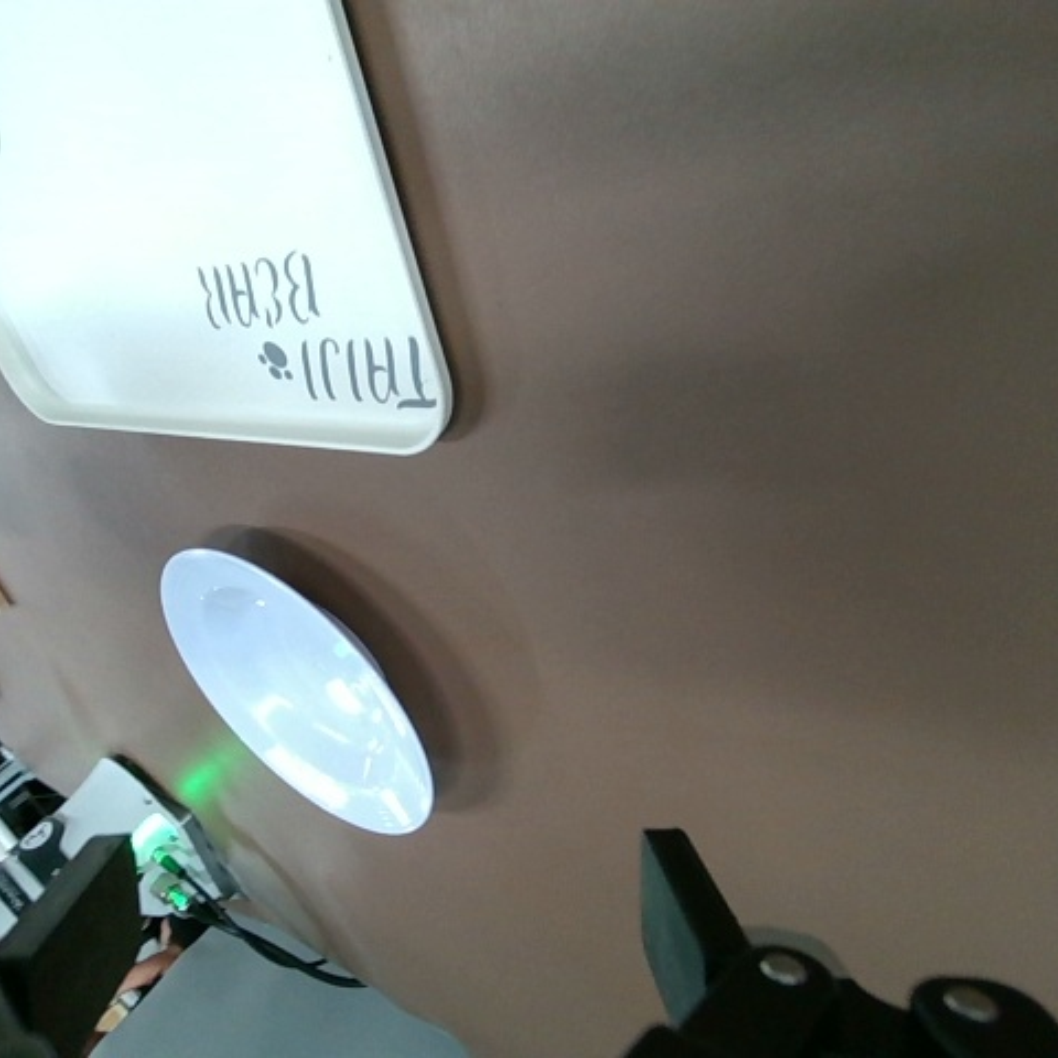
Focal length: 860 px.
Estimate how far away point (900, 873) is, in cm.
33.5
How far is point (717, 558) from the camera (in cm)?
30.4
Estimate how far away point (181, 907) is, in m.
0.951
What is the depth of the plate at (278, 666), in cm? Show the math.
True size ~ 21.4 cm
Edges: (170, 561), (427, 818)
Size in pixels = sqrt((427 - 170)**2 + (818 - 561)**2) = 363 px
Depth = focal length * true size / size in pixels = 860 * 21.4 / 363 = 50.7 cm
